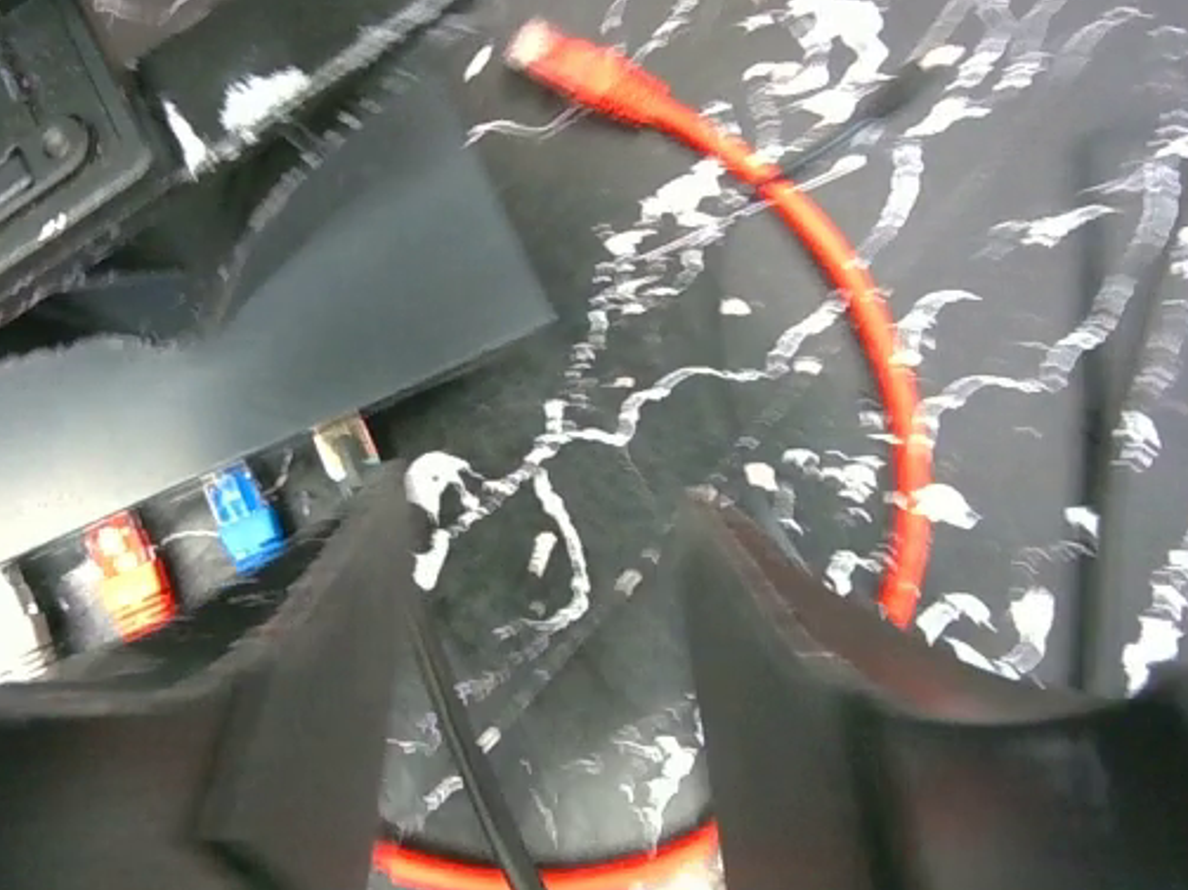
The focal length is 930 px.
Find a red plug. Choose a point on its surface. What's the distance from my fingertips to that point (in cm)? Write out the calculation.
Where the fingertips would meet: at (536, 508), depth ≈ 14.9 cm
Red plug: at (589, 72), depth ≈ 26.4 cm
Ahead = object depth - fingertip depth = 26.4 - 14.9 = 11.5 cm
Right of the fingertips ≈ 1.4 cm
Down from the fingertips ≈ -11.0 cm
Total distance = sqrt(ahead^2 + right^2 + down^2) = sqrt(11.5^2 + 1.4^2 + (-11.0)^2) = 16.0 cm
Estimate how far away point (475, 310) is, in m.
0.227
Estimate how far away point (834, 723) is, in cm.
6.3
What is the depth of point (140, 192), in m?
0.120
